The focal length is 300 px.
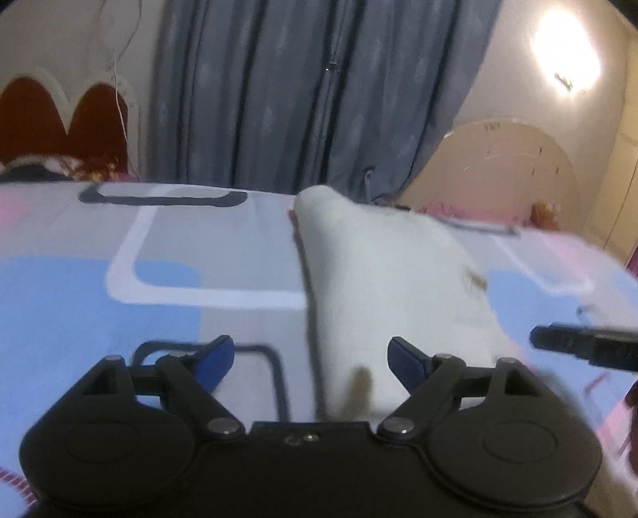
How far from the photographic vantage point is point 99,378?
0.072m

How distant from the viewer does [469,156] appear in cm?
128.7

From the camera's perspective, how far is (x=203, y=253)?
0.926 feet

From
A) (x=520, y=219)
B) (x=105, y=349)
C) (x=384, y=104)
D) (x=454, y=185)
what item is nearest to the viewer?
(x=105, y=349)

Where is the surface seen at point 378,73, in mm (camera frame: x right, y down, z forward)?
(268, -798, 986)

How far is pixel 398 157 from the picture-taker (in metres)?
1.173

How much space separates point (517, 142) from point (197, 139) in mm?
1614

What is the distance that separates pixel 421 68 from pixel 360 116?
36.9 centimetres

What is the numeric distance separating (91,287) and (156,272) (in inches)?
2.61

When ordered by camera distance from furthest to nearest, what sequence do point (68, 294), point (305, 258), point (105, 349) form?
point (305, 258)
point (68, 294)
point (105, 349)

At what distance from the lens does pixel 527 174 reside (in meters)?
1.354

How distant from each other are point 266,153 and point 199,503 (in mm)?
1255

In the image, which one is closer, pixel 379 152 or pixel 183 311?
pixel 183 311

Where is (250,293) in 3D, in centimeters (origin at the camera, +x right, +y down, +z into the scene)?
(-5.3, 2.0, 25.4)

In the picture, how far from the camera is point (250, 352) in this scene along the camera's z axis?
206mm

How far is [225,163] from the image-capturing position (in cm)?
112.8

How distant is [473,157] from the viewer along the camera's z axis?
1.293 metres

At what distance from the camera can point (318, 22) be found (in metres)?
0.874

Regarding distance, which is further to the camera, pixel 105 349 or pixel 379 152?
pixel 379 152

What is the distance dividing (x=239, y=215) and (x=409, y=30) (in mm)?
1165

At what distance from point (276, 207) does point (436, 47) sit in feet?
3.903

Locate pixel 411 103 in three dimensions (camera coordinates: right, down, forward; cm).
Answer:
(42.2, -70.9, 106.5)

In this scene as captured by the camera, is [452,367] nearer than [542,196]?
Yes
